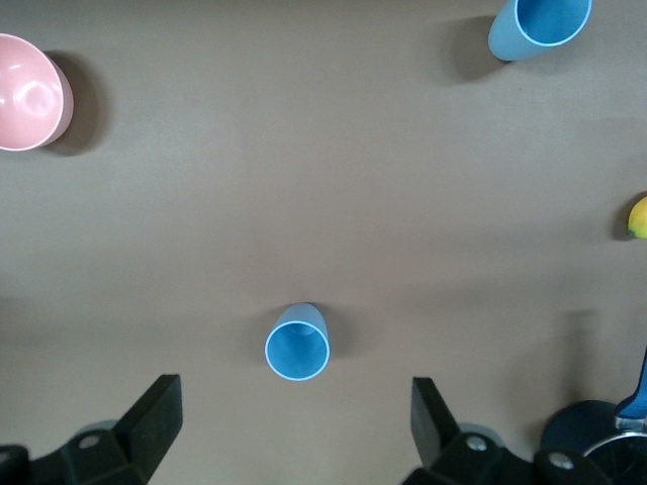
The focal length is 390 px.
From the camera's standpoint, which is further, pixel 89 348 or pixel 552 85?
pixel 89 348

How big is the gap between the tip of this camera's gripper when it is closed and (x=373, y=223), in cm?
40.0

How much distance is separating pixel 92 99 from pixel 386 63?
39.5 cm

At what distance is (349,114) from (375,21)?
0.119 m

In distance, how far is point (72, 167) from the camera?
0.539 meters

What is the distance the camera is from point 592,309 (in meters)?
0.564

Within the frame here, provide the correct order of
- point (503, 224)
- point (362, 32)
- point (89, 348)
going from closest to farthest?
point (362, 32)
point (503, 224)
point (89, 348)

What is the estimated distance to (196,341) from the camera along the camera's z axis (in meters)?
0.586

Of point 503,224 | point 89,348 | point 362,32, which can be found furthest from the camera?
point 89,348

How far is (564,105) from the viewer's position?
51.1cm

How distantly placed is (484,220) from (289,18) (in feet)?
1.224

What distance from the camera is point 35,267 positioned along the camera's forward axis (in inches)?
22.39

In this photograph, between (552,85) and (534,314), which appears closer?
(552,85)

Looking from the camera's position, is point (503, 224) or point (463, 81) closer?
point (463, 81)

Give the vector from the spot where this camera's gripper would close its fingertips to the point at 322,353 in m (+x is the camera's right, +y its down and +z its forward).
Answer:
(0.007, 0.079, 0.334)

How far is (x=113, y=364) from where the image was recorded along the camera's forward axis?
0.596 meters

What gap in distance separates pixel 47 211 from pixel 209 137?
261mm

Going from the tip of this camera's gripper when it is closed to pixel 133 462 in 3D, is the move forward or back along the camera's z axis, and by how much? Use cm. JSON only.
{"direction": "back", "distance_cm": 5.1}

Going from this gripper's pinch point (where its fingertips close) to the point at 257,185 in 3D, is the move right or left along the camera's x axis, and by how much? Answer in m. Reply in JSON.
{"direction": "left", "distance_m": 0.084}

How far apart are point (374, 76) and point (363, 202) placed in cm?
16.6

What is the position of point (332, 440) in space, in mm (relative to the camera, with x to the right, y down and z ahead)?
(10, 309, 613)

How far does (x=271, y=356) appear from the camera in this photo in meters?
0.484

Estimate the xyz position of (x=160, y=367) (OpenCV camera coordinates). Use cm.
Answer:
(-25.4, 18.9, 59.5)

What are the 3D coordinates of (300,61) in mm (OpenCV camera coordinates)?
(-33, -239, 507)

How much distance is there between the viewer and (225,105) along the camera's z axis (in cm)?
52.0

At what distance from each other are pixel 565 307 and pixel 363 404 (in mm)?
331

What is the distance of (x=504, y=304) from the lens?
0.564 m
